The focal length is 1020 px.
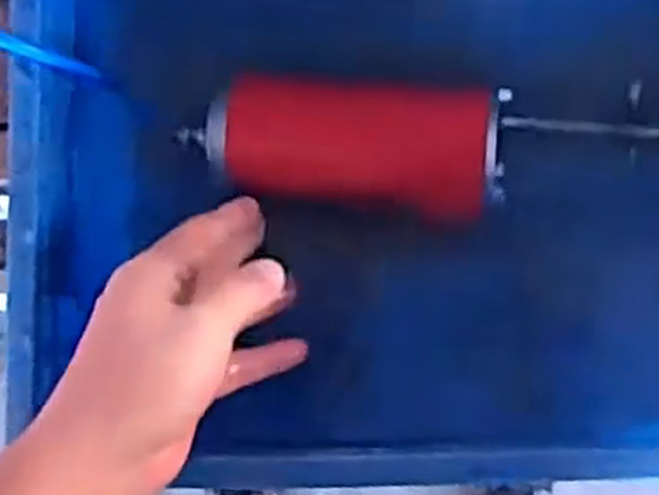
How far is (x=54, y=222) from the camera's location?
559 millimetres

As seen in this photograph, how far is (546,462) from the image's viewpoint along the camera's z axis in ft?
1.61

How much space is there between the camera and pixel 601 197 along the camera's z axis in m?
0.60

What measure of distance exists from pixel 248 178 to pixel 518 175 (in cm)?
16.0

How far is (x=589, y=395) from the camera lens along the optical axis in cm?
61.0

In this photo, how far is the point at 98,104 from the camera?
60.1 cm

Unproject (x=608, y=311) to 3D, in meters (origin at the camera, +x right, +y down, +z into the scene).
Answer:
(0.170, 0.039, 0.608)

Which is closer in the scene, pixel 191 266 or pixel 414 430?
pixel 191 266

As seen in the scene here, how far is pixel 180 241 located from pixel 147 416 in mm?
94

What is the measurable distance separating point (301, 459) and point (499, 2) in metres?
0.28

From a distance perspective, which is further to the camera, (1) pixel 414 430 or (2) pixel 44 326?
(1) pixel 414 430

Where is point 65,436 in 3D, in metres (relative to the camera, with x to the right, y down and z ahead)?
(-0.107, 0.077, 0.428)

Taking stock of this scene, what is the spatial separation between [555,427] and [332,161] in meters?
0.21

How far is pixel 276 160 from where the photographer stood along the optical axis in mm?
587

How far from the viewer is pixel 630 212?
23.55 inches

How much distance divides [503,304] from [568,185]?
0.268 ft

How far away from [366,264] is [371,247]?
0.01m

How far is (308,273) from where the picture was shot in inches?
23.38

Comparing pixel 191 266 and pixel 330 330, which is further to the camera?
pixel 330 330

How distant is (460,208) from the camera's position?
23.71 inches

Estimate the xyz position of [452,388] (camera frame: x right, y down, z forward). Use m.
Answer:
(0.075, 0.085, 0.613)
